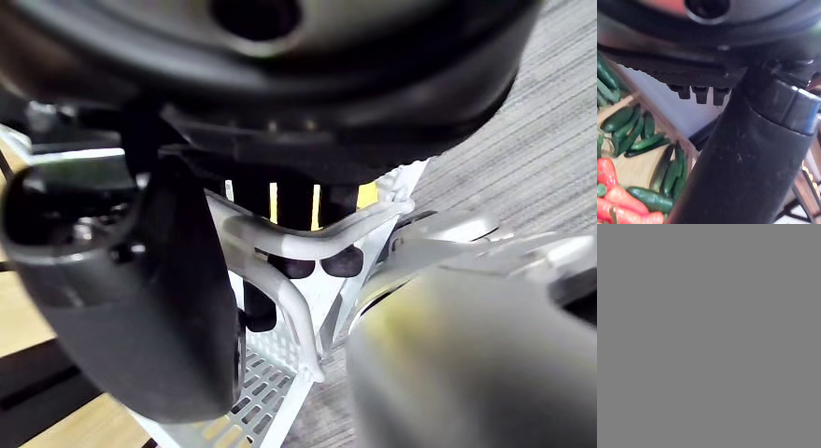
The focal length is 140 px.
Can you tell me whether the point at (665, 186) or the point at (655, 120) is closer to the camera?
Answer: The point at (665, 186)
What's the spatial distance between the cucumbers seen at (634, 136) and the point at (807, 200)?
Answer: 85.1 cm
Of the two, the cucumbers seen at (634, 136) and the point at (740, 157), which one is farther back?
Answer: The cucumbers seen at (634, 136)
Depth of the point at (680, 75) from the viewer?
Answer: 7.4 cm
